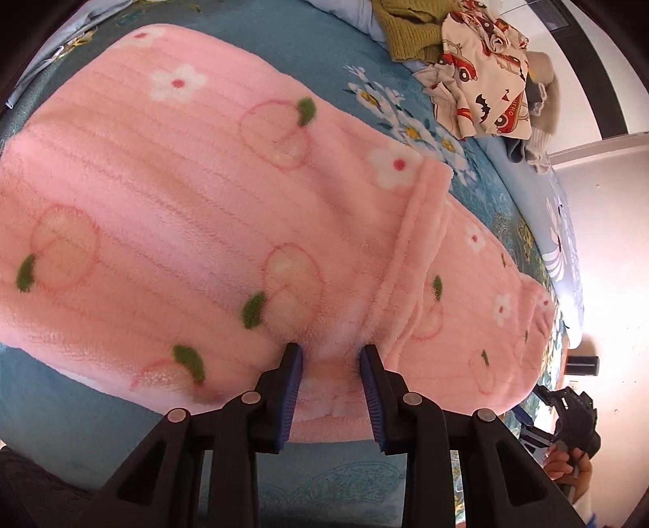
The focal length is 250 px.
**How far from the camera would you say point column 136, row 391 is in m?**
0.077m

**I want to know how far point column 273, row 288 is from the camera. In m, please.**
0.116m

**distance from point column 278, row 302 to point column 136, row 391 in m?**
0.081m

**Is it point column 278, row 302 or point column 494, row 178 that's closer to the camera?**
point column 278, row 302

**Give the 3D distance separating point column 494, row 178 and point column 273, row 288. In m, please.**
0.439m

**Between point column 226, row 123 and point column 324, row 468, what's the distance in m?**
0.234m

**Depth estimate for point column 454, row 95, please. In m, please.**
0.250m

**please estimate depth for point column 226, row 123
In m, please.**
0.099m

